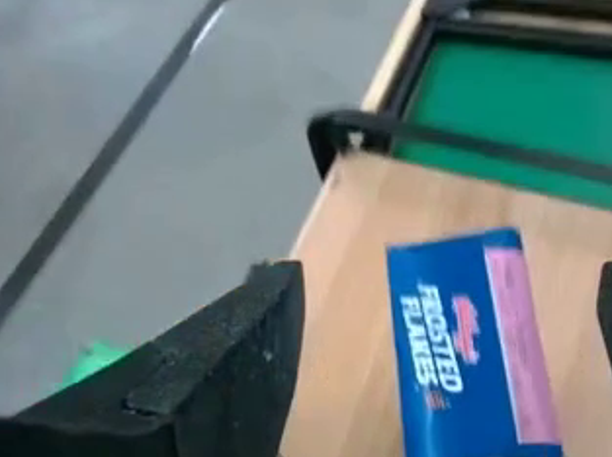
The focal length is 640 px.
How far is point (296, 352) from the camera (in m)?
0.099
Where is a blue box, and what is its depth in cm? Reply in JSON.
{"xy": [472, 368], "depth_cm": 16.7}
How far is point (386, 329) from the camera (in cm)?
30.8
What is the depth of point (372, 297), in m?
0.319
